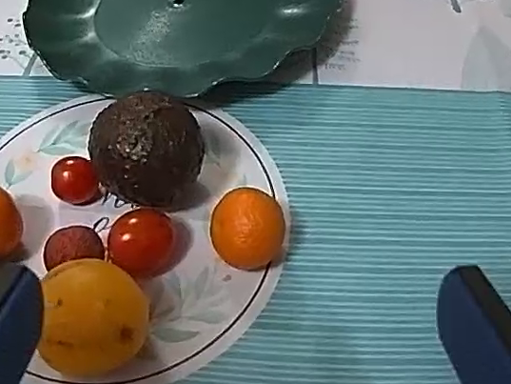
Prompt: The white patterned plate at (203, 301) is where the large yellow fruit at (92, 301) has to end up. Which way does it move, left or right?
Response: right

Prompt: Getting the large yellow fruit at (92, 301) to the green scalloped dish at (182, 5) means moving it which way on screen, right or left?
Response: right

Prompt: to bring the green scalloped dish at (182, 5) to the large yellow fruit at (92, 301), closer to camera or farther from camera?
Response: closer

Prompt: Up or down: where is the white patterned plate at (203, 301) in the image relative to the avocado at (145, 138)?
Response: down

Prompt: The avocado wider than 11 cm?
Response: no

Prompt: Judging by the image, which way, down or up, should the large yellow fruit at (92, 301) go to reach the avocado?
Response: up

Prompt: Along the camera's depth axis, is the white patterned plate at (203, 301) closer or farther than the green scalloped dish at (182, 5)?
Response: closer

